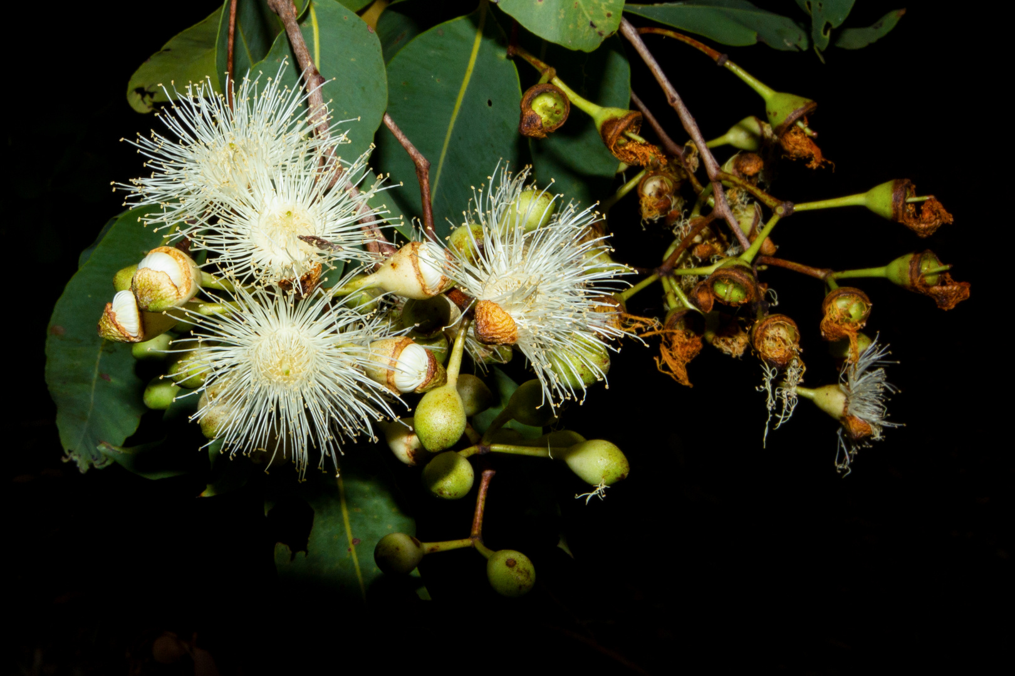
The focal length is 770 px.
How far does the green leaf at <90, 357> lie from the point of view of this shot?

approximately 14.0 cm

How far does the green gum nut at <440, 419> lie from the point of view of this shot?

approximately 10.6 cm

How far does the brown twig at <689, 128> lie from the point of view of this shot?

approximately 13.7 cm

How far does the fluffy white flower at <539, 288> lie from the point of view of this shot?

approximately 12.4 cm

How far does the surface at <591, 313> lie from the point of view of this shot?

approximately 12.3 cm

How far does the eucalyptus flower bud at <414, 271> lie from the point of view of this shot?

approximately 10.6 cm

